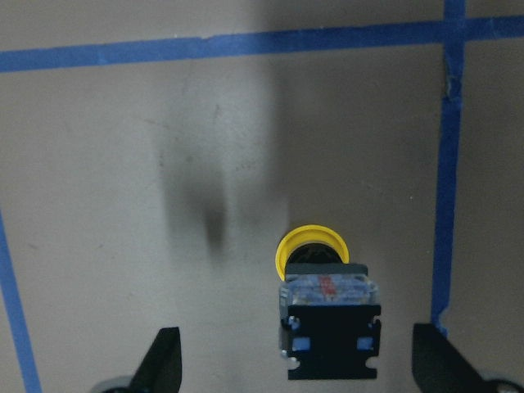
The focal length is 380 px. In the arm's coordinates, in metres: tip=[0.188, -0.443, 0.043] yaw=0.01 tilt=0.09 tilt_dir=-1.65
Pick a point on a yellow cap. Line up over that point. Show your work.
Yellow cap: at (303, 235)
Spot straight below the gripper: (293, 334)
Error right in the picture: about 0.008 m
Error up in the picture: about 0.029 m
Picture right, in the arm's axes = (cos(yaw), sin(yaw)) = (cos(0.01), sin(0.01)) = (1.000, 0.010)
Picture up, in the arm's axes = (-sin(yaw), cos(yaw)) = (-0.010, 1.000)
Move = error right * picture right + error up * picture up = 0.008 * (1.000, 0.010) + 0.029 * (-0.010, 1.000) = (0.008, 0.029) m
New position = tip + move = (0.188, -0.443) + (0.008, 0.029) = (0.196, -0.414) m
Distance to move = sqrt(0.008^2 + 0.029^2) = 0.030 m
Lined up to begin with (within 0.02 m)? 0.030 >= 0.02, so no
